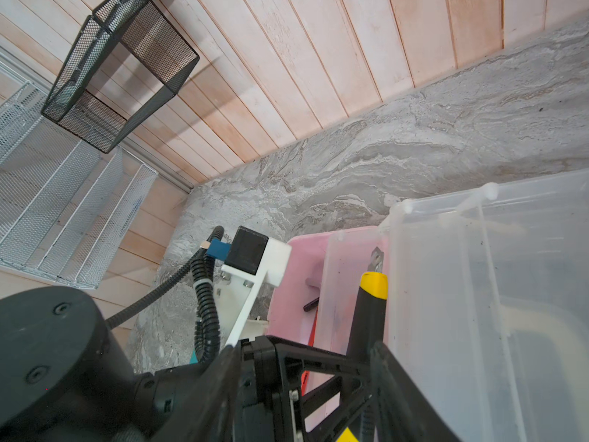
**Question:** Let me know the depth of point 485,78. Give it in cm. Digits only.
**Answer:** 37.0

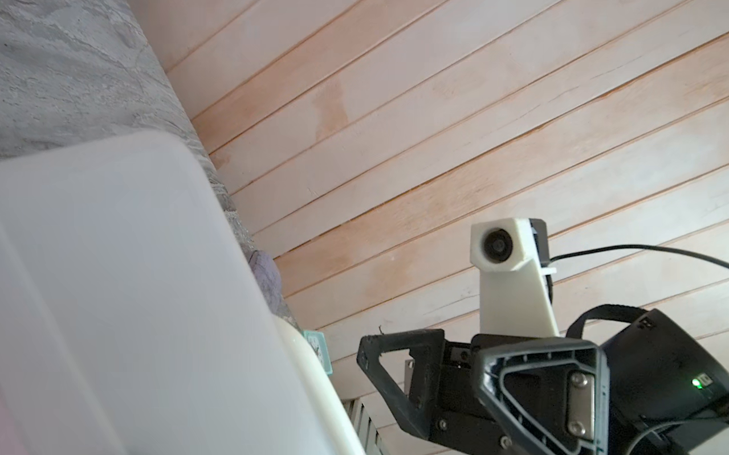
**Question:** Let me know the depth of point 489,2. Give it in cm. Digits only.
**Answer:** 51.3

